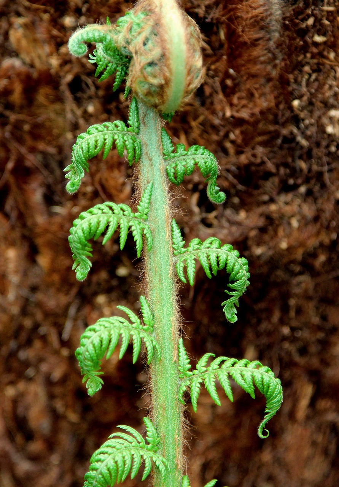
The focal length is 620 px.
closer to camera: the surface at (70, 207) or the fern leaflet at pixel (239, 375)? Answer in a sentence. -> From the camera's viewpoint, the closer of the surface at (70, 207) and the fern leaflet at pixel (239, 375) is the fern leaflet at pixel (239, 375).
closer to camera: the surface at (106, 258) or the surface at (203, 379)? Answer in a sentence. -> From the camera's viewpoint, the closer of the surface at (106, 258) and the surface at (203, 379) is the surface at (203, 379).
What is the distance between the surface at (203, 379) and the fern leaflet at pixel (239, 375), measured point to point, in centimetres? Answer in a sentence. -> The distance of the surface at (203, 379) from the fern leaflet at pixel (239, 375) is about 2.1 cm.
What distance separates the surface at (290, 47) from the camera, in centimetres? Answer in a sentence. -> The scene depth at the surface at (290, 47) is 40.7 cm.
What's the length of the vector from the surface at (290, 47) to the surface at (70, 207), in centimetres? Answer in a sentence. -> The vector from the surface at (290, 47) to the surface at (70, 207) has a length of 18.1 cm.
